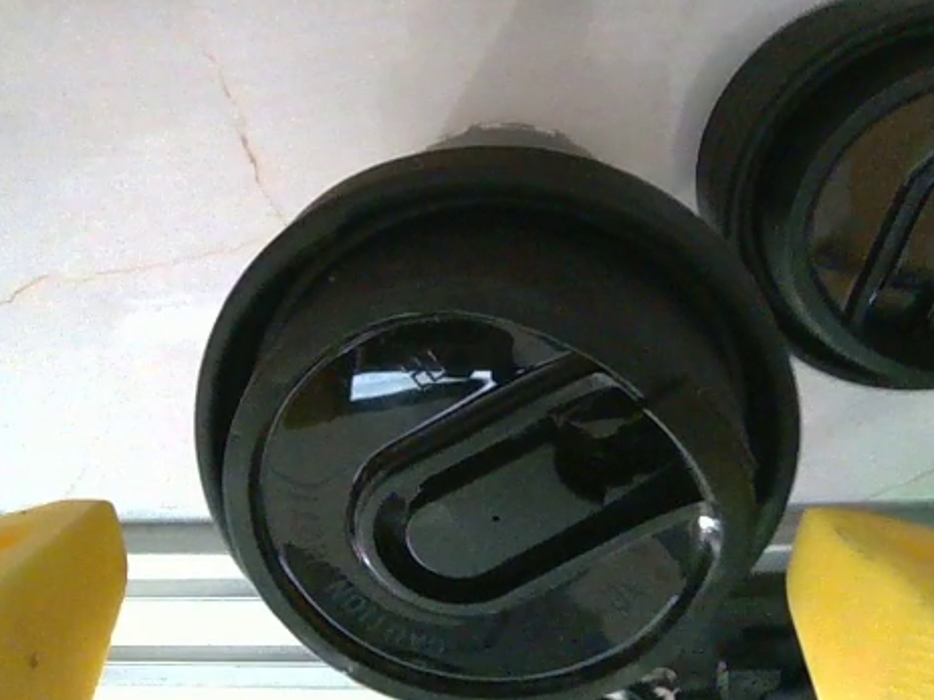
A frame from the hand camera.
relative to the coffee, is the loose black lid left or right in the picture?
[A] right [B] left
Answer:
A
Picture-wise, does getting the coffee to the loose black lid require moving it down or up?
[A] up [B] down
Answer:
A
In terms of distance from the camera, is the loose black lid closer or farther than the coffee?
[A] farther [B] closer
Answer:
A
